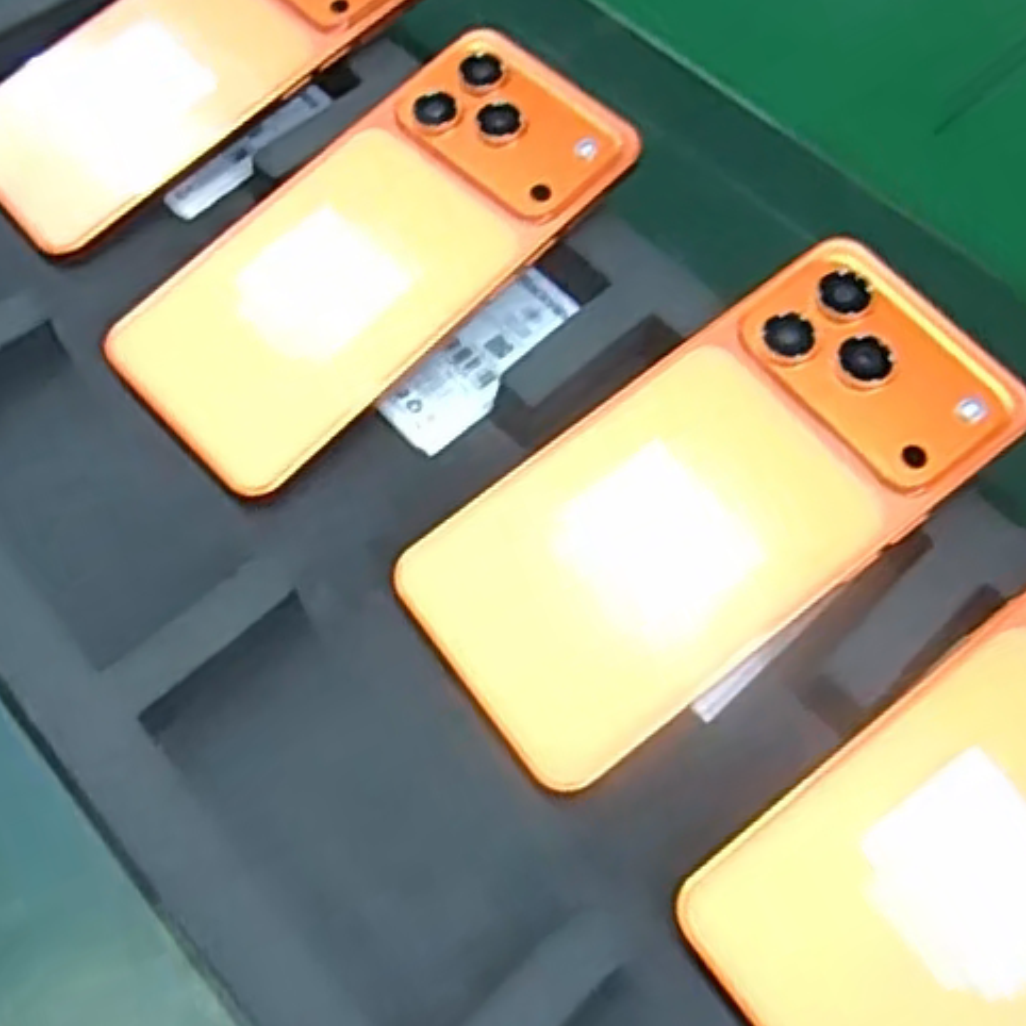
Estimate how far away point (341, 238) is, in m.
0.363
